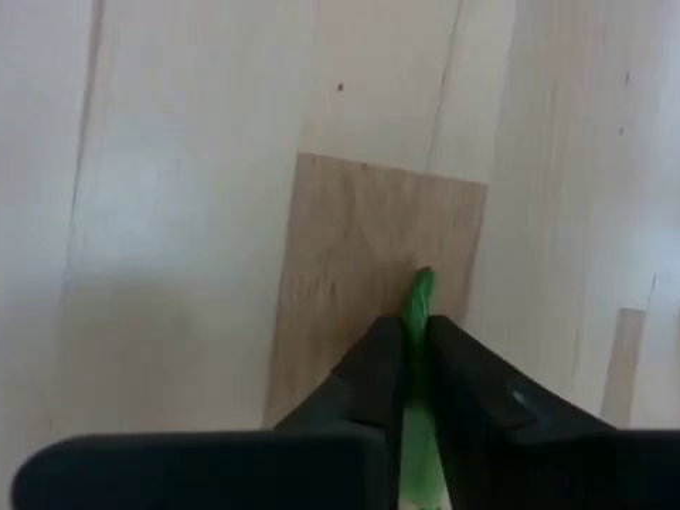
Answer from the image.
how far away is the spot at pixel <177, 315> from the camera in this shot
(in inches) The depth is 4 in.
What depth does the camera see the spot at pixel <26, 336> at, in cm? Approximately 9 cm.
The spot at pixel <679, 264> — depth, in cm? Somewhere near 11 cm.
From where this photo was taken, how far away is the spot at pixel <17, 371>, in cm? It's 9 cm away.
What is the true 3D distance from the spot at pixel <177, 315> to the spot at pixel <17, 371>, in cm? It's about 3 cm.
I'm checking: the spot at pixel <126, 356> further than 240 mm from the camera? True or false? false
